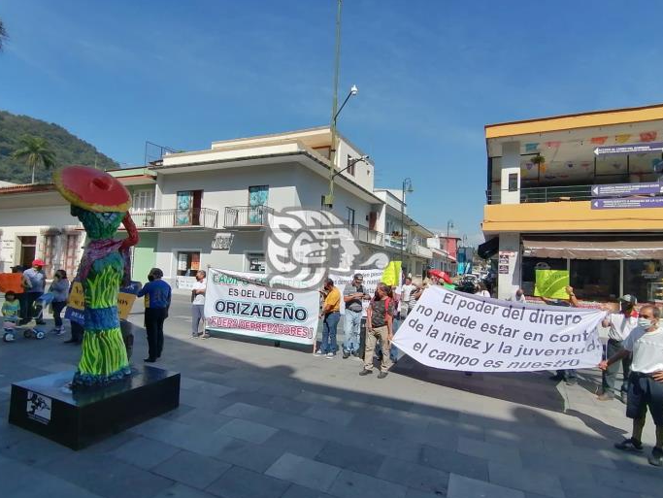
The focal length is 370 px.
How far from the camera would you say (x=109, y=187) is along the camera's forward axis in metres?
4.24

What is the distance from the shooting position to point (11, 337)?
7.47 meters

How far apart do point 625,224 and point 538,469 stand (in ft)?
42.6

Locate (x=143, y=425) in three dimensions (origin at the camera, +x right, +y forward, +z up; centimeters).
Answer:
(-211, 414, -197)

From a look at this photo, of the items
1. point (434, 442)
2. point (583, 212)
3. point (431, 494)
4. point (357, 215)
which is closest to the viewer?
point (431, 494)

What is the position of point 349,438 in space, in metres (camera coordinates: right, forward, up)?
(0.20, 4.15, -2.10)

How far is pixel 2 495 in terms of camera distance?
2.81 metres

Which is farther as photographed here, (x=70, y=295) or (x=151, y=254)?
(x=151, y=254)

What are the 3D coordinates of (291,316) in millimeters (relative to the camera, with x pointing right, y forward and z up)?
(-924, 8620, -1569)

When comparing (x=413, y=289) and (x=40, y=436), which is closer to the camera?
(x=40, y=436)

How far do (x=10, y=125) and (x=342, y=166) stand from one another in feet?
210

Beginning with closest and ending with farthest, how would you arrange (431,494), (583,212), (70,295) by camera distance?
(431,494)
(70,295)
(583,212)

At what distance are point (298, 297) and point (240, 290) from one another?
1579 mm

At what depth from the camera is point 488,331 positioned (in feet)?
19.4

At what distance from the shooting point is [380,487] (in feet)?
10.7

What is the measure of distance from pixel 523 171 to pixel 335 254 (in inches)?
432

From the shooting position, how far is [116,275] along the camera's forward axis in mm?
4365

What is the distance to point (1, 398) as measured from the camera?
460cm

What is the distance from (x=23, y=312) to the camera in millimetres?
8467

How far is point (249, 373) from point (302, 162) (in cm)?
1504

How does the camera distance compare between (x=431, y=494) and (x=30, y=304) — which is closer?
(x=431, y=494)

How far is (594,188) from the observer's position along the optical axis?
44.1 ft

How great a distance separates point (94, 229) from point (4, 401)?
2.50m
